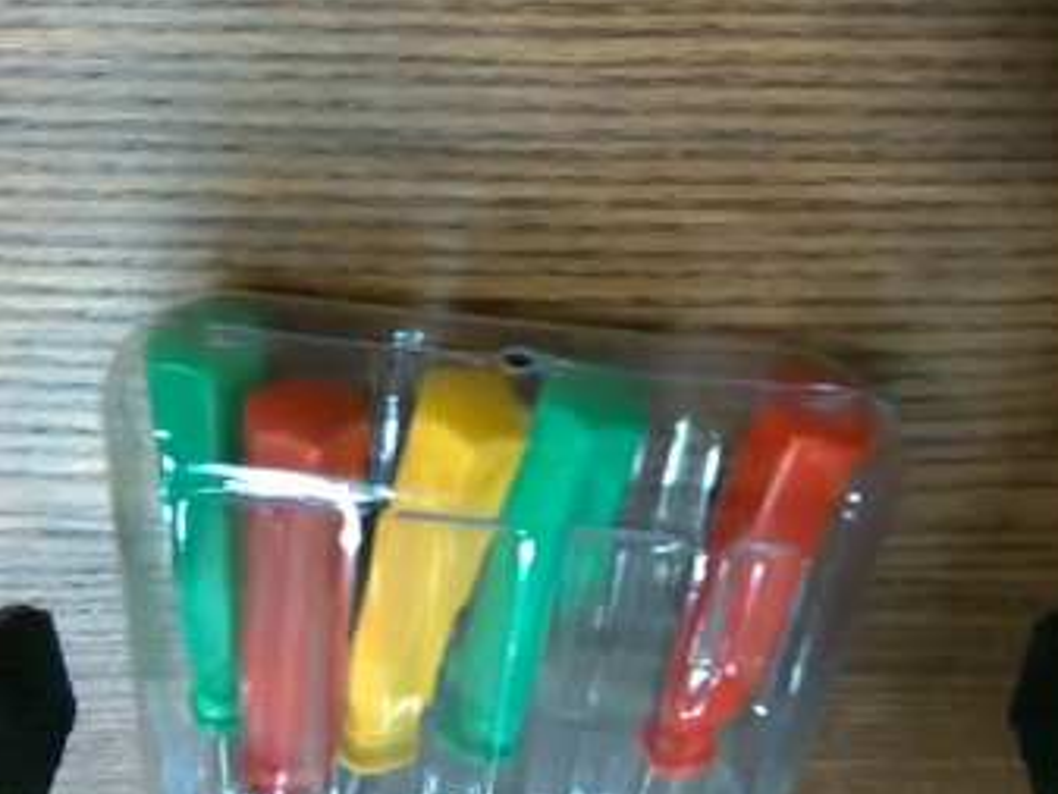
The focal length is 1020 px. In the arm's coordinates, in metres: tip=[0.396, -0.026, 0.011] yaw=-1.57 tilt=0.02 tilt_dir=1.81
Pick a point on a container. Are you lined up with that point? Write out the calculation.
Container: at (497, 538)
Spot straight below the gripper: (545, 568)
Offset right in the picture ≈ -0.005 m
Offset up in the picture ≈ 0.004 m
Picture right, in the arm's axes = (cos(yaw), sin(yaw)) = (cos(-1.57), sin(-1.57)) = (0.001, -1.000)
Picture up, in the arm's axes = (-sin(yaw), cos(yaw)) = (1.000, 0.001)
Move = offset right × picture right + offset up × picture up = -0.005 × (0.001, -1.000) + 0.004 × (1.000, 0.001) = (0.004, 0.005) m
Target = tip + move = (0.396, -0.026) + (0.004, 0.005) = (0.400, -0.021) m
Distance to move = √(0.004² + 0.005²) = 0.006 m
Lined up (within 0.02 m)? 0.006 < 0.02, so yes
